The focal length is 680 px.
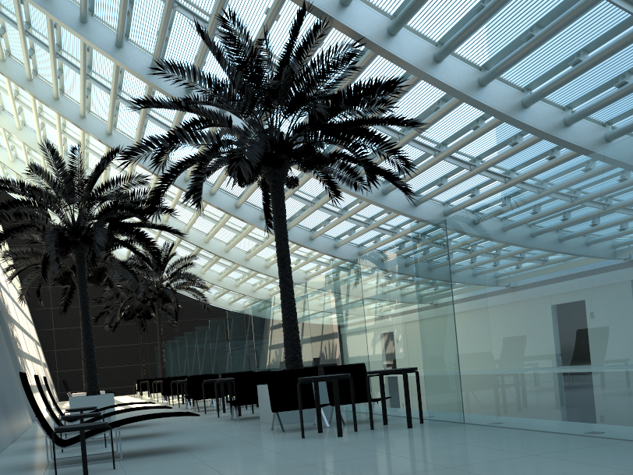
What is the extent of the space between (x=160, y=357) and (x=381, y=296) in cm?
2022

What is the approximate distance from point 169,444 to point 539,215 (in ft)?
18.3

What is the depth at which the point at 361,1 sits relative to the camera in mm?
12808

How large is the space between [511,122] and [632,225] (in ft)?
24.9

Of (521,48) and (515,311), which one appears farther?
(521,48)

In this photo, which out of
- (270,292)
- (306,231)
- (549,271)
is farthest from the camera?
(270,292)

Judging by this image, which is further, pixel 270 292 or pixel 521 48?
pixel 270 292

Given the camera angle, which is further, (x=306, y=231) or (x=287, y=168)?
(x=306, y=231)

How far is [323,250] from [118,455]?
55.1ft

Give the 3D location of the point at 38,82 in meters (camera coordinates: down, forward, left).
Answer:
(-4.89, 22.54, 8.90)

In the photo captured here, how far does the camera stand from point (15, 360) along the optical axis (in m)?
18.6

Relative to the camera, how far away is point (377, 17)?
12.7m

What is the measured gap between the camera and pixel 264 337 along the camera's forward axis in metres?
16.6

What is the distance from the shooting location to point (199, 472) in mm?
6231

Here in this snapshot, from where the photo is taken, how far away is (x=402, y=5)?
12561 mm

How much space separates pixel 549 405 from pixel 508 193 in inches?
93.4

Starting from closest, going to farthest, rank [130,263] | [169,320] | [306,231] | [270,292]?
[130,263], [306,231], [270,292], [169,320]

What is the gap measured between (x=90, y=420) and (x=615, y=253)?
8.06 m

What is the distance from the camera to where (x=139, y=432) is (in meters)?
11.5

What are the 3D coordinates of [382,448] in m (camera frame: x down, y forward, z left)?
(2.18, 6.89, -0.70)

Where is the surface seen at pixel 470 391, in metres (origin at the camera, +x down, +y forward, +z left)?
(1.93, 8.45, -1.94)

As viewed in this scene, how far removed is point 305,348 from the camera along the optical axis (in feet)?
45.9

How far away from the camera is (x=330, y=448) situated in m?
7.23
